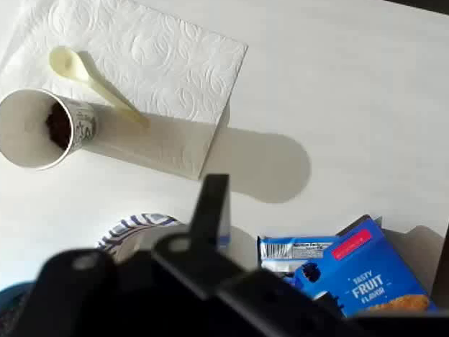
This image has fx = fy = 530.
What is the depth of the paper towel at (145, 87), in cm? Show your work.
True span ≈ 28.3 cm
Edge pixels: (11, 36), (221, 116)
Apparent span = √((221 − 11)² + (116 − 36)²) = 225 px
Distance from the camera = focal length × true span ÷ apparent span = 530 × 28.3 ÷ 225 = 66.7 cm
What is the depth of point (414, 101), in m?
0.653
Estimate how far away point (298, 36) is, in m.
0.651
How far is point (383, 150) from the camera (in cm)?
65.9
